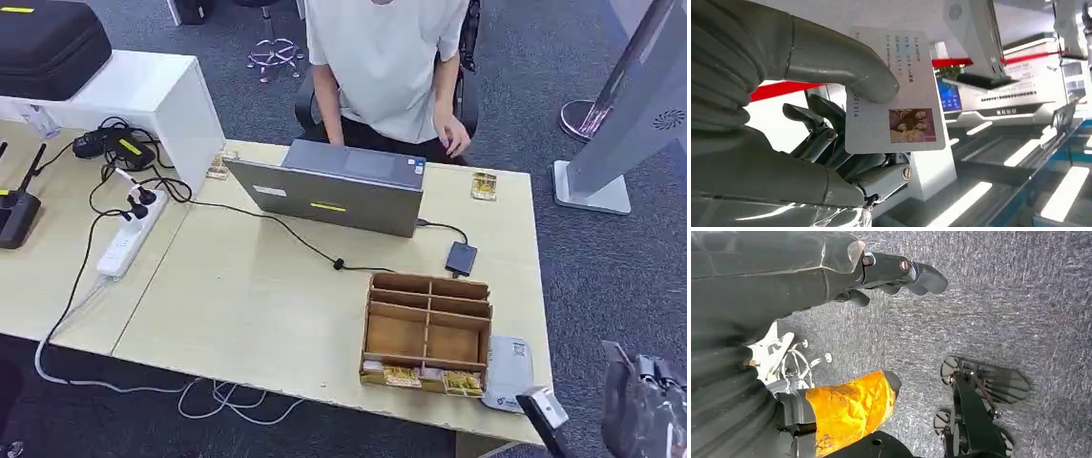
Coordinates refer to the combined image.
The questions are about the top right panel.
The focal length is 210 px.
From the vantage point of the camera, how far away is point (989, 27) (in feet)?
3.984

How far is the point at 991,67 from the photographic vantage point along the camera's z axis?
1.224 meters

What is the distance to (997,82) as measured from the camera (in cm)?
121.5

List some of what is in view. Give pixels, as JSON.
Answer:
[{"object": "card", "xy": [914, 94]}]

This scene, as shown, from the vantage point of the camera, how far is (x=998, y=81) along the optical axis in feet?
3.975

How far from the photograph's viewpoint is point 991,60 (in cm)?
122.6
